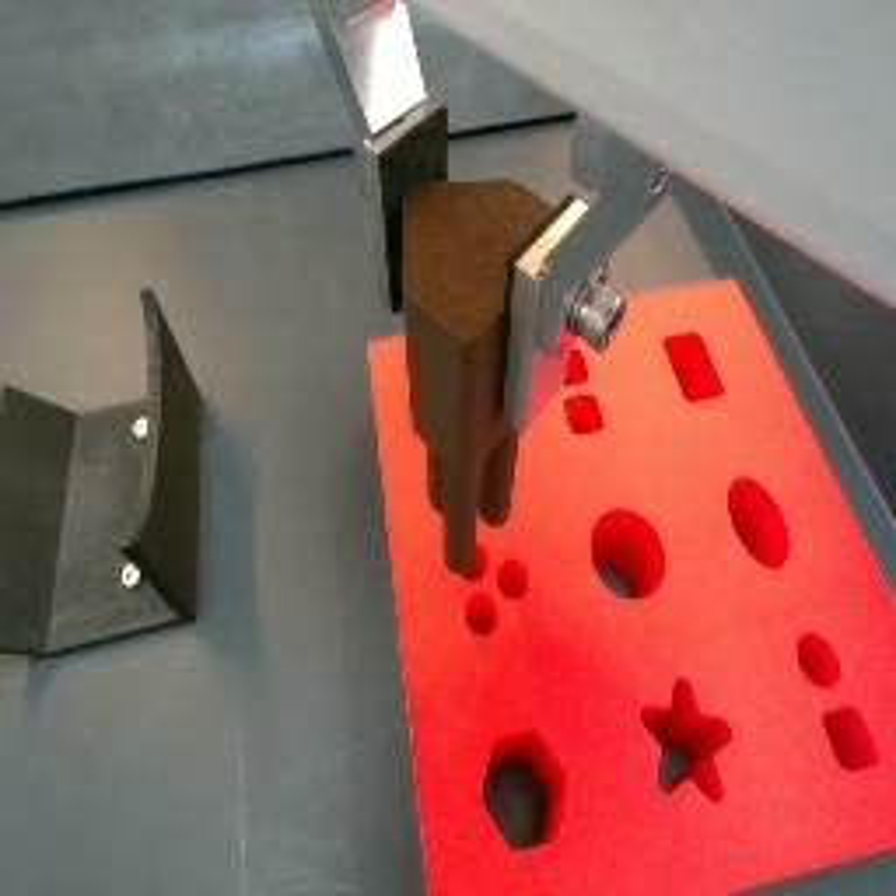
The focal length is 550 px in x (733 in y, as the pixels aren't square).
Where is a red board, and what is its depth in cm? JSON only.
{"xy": [750, 638], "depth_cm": 24.2}
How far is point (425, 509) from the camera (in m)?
0.266
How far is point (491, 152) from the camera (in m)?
0.458
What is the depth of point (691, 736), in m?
0.243
